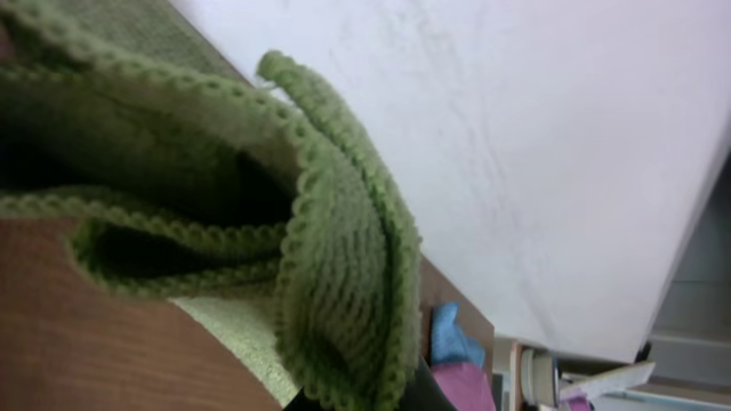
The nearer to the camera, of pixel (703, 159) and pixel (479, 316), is pixel (703, 159).
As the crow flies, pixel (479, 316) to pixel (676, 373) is one thousand three hundred thirty-five millimetres.
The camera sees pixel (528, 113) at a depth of three hundred fifty-four millimetres.
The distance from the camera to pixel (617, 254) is five hundred ninety millimetres.
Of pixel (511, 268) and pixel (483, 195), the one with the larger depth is pixel (511, 268).
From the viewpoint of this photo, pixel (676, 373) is one thousand five hundred eighty-seven millimetres away.
